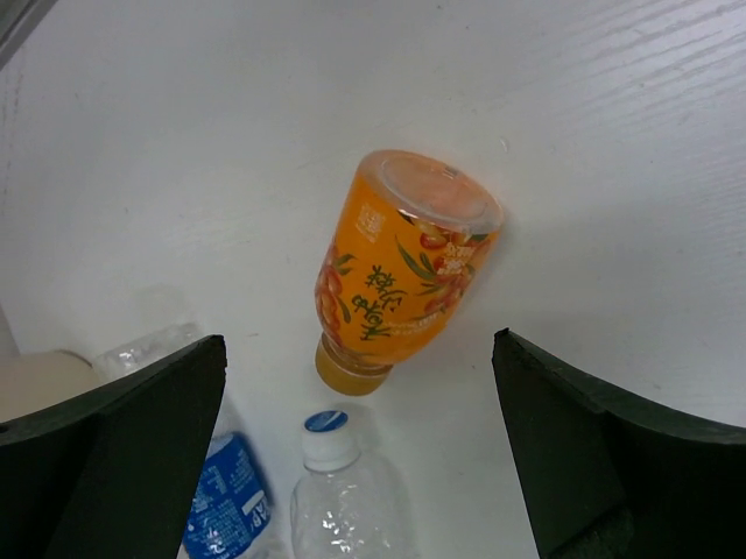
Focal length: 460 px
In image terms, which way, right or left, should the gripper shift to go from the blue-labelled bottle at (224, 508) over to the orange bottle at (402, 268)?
right
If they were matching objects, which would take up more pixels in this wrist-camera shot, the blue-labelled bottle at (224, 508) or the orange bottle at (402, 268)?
the orange bottle
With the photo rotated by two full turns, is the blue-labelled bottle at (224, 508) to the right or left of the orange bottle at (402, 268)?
left
